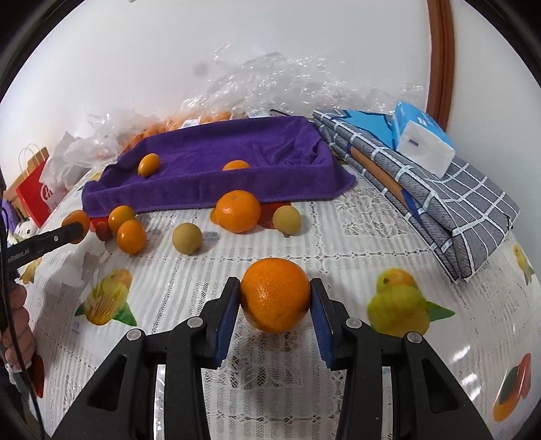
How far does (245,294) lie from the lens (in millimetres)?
105

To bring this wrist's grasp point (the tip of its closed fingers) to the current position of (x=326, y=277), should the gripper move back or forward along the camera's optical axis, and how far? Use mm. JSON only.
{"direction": "forward", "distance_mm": 22}

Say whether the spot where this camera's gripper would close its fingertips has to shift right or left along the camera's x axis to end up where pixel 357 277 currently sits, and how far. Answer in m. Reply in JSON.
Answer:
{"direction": "right", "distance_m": 0.063}

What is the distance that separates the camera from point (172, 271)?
0.526 ft

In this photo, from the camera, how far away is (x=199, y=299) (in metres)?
0.14

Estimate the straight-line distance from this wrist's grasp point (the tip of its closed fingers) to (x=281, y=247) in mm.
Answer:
51

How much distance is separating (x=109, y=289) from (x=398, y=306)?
0.798 feet

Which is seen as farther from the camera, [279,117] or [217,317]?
[279,117]

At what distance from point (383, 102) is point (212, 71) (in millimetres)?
427

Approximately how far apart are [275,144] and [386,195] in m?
0.20

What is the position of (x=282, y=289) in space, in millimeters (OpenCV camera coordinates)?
(4, 29, 100)

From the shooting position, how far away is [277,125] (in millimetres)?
342

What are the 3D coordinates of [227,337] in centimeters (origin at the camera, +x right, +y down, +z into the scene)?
(-2.0, 4.5, 7.9)

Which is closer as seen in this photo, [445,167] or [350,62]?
[445,167]

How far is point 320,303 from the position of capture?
92 mm

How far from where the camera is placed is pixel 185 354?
0.06 meters

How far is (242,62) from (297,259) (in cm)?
48.6

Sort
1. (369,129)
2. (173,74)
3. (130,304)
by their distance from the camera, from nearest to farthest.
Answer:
(130,304)
(369,129)
(173,74)

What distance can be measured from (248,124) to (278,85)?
152mm

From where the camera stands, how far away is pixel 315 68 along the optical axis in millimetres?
374

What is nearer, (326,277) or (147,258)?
(326,277)

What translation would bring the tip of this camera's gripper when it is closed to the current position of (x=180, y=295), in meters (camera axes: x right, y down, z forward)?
(-0.073, 0.013, 0.015)

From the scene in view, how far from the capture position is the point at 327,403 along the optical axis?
0.277ft

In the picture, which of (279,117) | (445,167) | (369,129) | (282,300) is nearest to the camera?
(282,300)

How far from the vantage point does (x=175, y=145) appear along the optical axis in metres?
0.35

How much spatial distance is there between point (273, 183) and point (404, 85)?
1.721ft

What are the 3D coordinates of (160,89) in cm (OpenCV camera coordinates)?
(-31.1, -38.4, 40.7)
